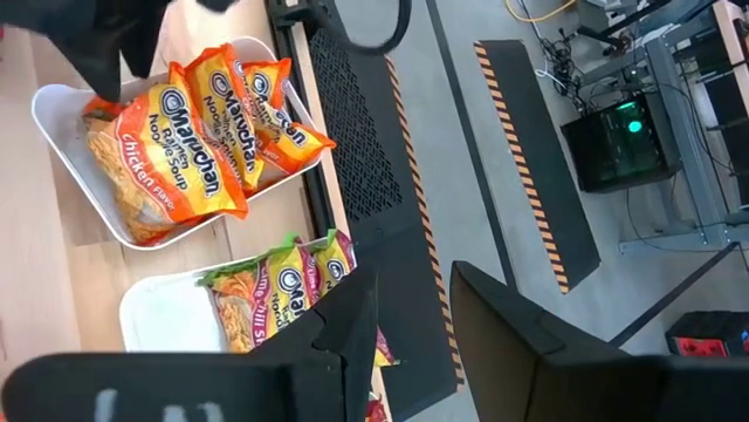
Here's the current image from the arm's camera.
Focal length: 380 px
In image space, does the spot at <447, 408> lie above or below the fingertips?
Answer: The spot at <447, 408> appears below the fingertips in the frame.
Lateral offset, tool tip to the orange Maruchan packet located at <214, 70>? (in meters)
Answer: Approximately 0.155 m to the left.
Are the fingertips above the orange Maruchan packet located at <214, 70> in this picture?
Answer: No.
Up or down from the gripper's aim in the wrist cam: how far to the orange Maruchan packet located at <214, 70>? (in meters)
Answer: 0.058 m up relative to the gripper axis.
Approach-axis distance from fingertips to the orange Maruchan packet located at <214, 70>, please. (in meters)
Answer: Roughly 0.257 m ahead of the tips.
